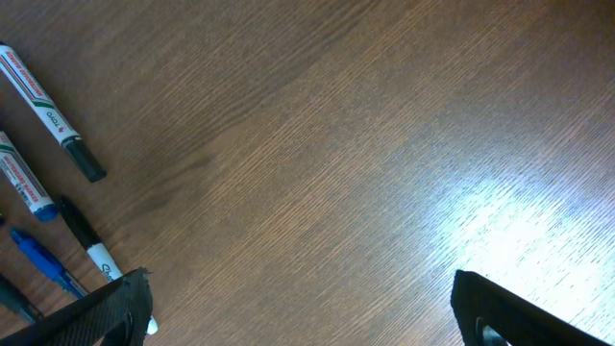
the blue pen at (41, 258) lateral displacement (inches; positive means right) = -8.5
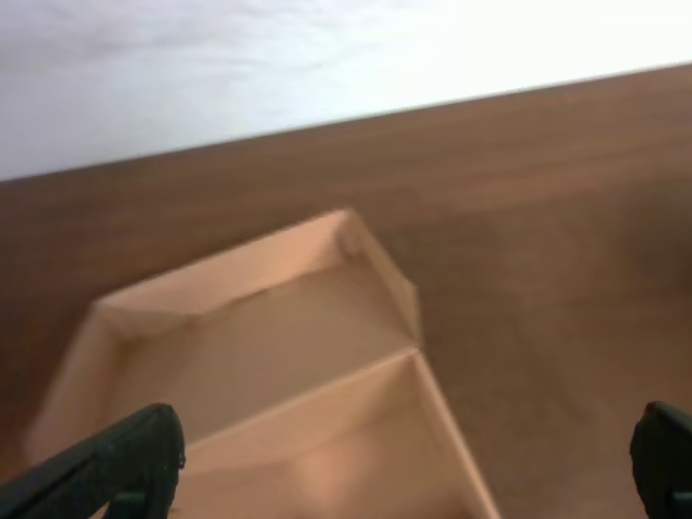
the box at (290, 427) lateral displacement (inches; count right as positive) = -3.1
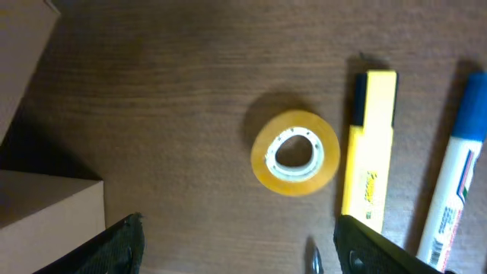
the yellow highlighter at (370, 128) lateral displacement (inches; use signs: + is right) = 3.1
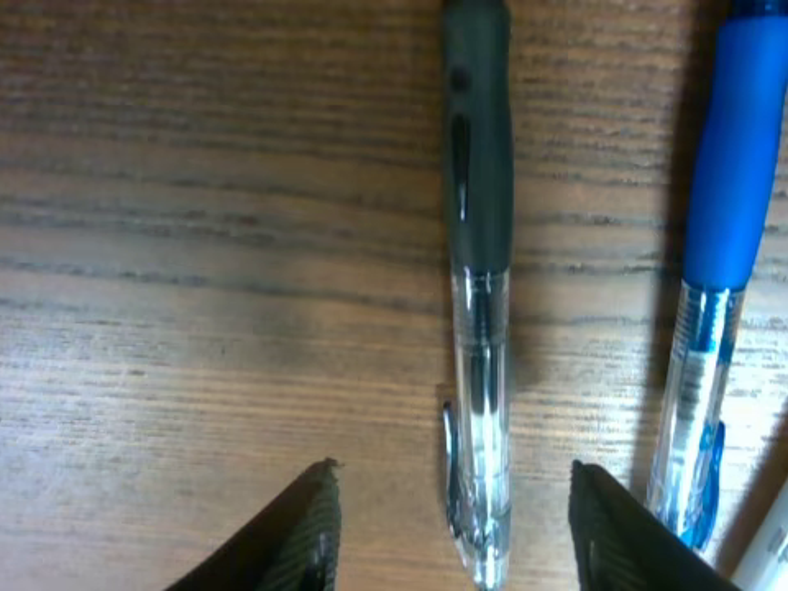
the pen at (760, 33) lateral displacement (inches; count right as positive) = 1.7
